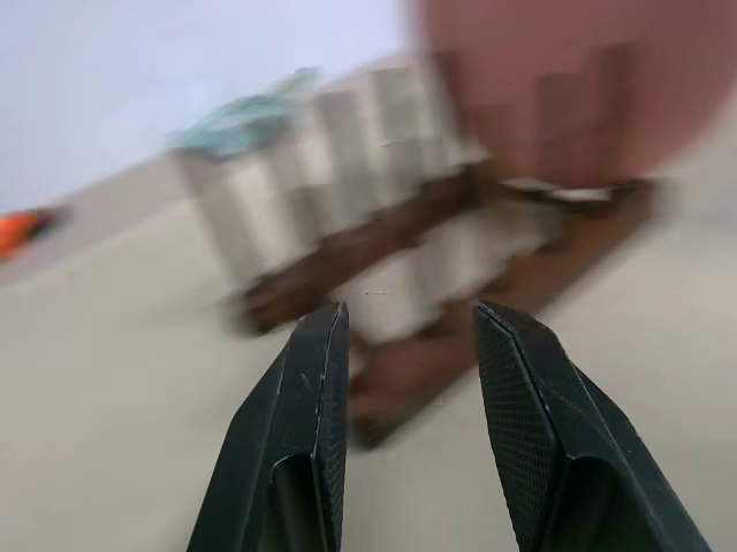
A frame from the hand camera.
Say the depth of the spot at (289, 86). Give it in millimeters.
601
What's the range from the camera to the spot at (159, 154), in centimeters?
58.0
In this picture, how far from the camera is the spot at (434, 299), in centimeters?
22.5
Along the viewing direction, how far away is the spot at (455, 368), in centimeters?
17.7
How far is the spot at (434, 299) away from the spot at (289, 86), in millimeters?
479
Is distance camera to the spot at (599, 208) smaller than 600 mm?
Yes
